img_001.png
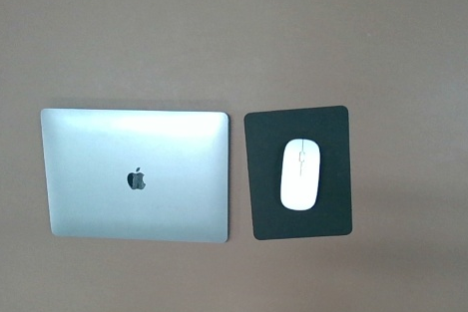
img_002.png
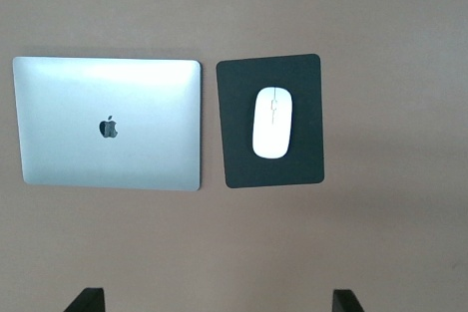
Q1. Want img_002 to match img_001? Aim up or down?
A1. Up.

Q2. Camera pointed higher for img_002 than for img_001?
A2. No.

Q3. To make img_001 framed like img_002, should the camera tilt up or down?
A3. Down.

